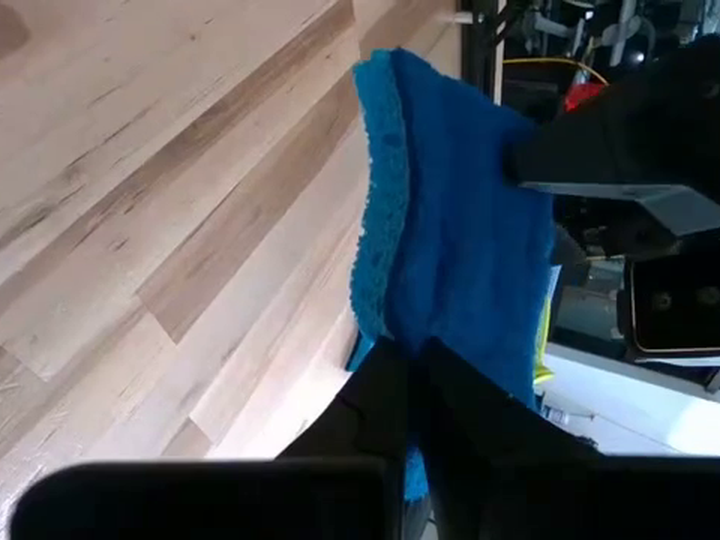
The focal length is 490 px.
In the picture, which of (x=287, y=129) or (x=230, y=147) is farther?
(x=287, y=129)

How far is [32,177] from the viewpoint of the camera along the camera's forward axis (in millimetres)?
166

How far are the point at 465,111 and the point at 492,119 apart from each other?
0.039ft

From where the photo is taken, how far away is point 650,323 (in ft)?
0.668

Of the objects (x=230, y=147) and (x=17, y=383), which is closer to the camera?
(x=17, y=383)

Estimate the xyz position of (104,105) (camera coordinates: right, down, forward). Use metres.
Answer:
(-0.096, -0.062, 0.183)

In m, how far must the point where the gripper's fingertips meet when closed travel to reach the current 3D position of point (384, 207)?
0.033

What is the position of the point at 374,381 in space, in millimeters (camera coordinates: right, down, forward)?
(2, 18, 80)

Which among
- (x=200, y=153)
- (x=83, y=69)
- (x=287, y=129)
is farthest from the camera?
(x=287, y=129)

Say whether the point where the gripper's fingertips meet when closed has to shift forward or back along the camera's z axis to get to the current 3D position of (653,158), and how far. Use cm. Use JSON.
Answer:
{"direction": "forward", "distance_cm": 3.6}

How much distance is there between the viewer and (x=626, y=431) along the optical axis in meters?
4.056

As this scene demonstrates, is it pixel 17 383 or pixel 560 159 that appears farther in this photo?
pixel 17 383

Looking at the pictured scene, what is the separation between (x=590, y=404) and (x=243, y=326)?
4.504 m

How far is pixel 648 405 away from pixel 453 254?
15.224ft

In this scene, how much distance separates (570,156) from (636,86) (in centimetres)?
3.5

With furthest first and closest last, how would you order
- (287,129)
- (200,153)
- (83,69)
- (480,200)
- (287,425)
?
(287,425) → (287,129) → (200,153) → (83,69) → (480,200)

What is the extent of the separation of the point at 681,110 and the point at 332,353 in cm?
32.6

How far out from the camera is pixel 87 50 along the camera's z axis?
0.566 ft

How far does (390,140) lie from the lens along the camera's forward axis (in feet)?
0.360

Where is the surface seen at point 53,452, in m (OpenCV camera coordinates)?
(-0.126, 0.075, 0.199)

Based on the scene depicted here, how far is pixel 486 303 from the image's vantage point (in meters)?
0.119

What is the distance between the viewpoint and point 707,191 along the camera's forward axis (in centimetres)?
14.5

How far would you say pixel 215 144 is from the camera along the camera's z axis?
24.0 centimetres

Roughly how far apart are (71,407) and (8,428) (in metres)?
0.025

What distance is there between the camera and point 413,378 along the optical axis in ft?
0.288

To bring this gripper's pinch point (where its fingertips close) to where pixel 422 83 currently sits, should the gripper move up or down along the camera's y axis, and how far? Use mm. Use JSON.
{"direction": "up", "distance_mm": 62}

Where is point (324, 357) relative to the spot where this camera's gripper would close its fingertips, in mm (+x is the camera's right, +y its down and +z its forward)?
(-42, 56, 306)
